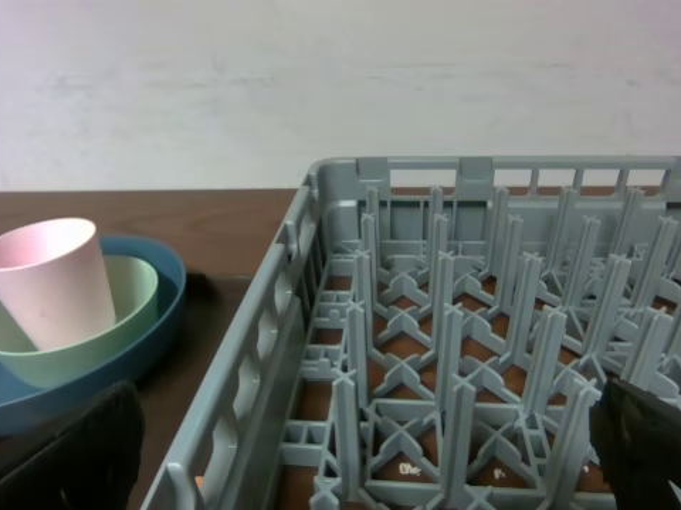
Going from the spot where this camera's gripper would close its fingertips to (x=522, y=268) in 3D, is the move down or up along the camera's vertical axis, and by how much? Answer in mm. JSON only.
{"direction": "up", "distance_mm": 26}

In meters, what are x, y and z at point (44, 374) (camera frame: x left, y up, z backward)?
(0.192, -0.078, -0.305)

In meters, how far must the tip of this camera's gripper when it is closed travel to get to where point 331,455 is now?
0.179

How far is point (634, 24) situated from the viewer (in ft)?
1.536

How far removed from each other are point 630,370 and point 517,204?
0.613 feet

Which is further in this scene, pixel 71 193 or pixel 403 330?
pixel 71 193

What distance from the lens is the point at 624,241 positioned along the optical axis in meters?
0.373

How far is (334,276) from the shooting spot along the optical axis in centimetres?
42.7

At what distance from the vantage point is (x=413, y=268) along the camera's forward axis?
16.58 inches

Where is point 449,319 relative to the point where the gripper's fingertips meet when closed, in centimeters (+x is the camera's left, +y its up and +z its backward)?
(-5.4, 0.0, -14.9)

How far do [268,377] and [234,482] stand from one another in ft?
0.198

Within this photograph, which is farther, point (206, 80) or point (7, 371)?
point (206, 80)

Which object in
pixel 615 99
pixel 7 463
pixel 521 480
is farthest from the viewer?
pixel 615 99

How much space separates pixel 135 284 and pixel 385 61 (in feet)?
1.174

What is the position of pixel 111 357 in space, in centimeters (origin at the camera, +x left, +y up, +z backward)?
(15.4, -6.9, -31.6)

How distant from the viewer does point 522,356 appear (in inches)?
12.26

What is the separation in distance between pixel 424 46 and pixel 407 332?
337 millimetres

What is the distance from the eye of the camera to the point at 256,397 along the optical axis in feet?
0.780

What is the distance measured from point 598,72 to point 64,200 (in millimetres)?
691

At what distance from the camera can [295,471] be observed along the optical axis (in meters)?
0.266

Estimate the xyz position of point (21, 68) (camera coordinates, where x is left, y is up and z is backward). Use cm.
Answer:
(39.8, 23.3, -58.7)

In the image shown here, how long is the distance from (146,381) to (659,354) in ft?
1.068

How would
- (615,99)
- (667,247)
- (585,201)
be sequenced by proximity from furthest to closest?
(615,99), (585,201), (667,247)

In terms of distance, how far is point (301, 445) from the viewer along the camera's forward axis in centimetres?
26.2

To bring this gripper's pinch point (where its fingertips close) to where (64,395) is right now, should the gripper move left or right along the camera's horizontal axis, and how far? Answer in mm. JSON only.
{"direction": "left", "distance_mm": 169}

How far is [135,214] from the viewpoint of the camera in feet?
1.921

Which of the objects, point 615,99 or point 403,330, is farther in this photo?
point 615,99
